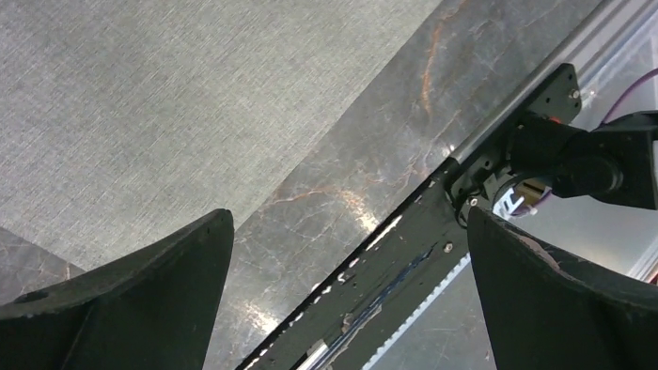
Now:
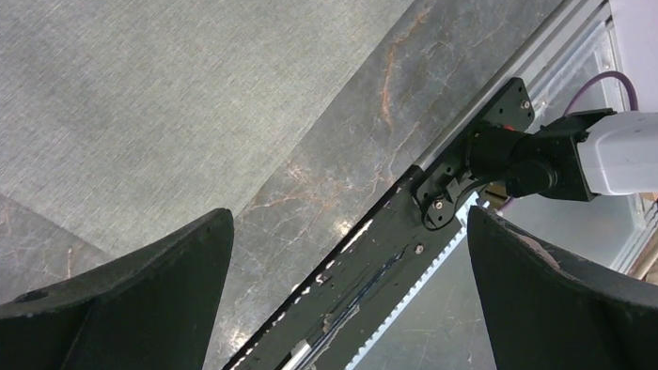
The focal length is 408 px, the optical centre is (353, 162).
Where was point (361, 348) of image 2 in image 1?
[380, 348]
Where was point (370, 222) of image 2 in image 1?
[399, 218]
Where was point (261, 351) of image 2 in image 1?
[276, 352]
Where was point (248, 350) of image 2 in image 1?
[262, 351]
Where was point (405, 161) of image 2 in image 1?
[441, 153]
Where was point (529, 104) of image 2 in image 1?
[578, 94]
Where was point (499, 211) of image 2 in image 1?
[531, 208]
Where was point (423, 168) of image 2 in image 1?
[459, 161]
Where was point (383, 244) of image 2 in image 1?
[410, 242]
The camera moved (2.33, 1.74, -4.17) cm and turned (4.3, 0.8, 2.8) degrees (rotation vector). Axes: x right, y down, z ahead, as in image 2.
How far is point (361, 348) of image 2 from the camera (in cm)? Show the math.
In image 1: (380, 348)
Lens distortion: small
Corrected for the turn = (380, 348) rotated by (-4.3, -0.8, -2.8) degrees = (385, 385)
Disparity in y = 385 - 348 = 37 px
Pixels from centre = 385 - 162 = 223 px
Depth = (focal length * move down - pixels from centre * move ahead) / disparity = (408 * 1.74 - 223 * (-4.17)) / 37 = (709.92 - (-929.91)) / 37 = 1639.83 / 37 = 44.3 cm
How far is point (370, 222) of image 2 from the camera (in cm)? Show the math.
In image 1: (399, 218)
Lens distortion: small
Corrected for the turn = (399, 218) rotated by (-4.3, -0.8, -2.8) degrees = (397, 247)
Disparity in x = 397 - 370 = 27 px
Pixels from centre = 397 - 353 = 44 px
Depth = (focal length * move right - pixels from centre * move ahead) / disparity = (408 * 2.33 - 44 * (-4.17)) / 27 = (950.64 - (-183.48)) / 27 = 1134.12 / 27 = 42.0 cm
